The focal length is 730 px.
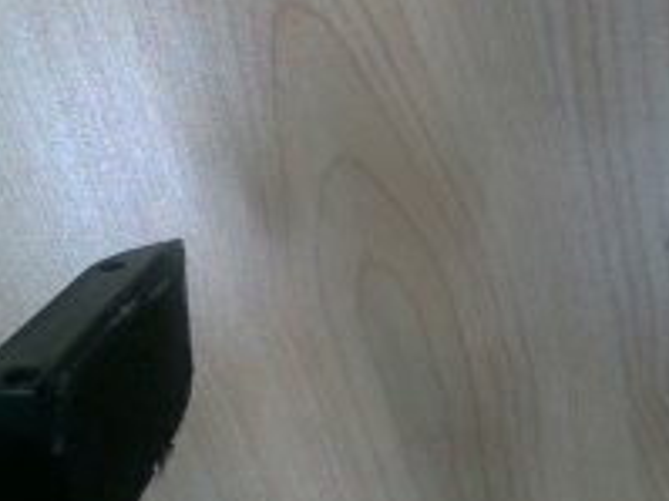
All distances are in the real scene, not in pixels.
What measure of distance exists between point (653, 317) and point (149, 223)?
0.105m

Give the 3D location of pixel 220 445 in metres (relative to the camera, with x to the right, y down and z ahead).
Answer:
(-0.024, 0.041, 0.156)

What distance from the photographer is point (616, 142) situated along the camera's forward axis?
14.1cm

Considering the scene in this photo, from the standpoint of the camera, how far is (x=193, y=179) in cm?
14.2

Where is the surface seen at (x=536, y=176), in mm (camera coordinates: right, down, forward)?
(40, -15, 143)

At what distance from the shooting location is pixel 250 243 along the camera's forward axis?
0.145 m

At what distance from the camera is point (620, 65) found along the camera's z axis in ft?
0.450

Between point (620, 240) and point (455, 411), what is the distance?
0.050 meters

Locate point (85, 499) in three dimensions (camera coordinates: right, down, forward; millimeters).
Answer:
(-24, 24, 71)

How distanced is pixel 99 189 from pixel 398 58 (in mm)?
62

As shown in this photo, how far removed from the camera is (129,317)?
8.1 centimetres

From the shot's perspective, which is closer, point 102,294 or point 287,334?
point 102,294

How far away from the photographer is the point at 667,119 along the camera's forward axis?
140mm

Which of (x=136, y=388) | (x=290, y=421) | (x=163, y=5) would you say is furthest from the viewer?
(x=290, y=421)

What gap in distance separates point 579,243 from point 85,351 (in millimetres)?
105

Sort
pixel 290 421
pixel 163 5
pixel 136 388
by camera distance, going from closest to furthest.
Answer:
pixel 136 388, pixel 163 5, pixel 290 421

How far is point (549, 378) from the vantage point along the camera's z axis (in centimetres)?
15.4

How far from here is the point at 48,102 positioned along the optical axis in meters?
0.138

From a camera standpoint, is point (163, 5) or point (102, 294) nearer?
point (102, 294)

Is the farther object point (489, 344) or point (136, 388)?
point (489, 344)

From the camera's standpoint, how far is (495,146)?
14.1 centimetres

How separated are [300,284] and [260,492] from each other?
0.158 ft

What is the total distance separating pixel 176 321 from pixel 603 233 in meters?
0.091
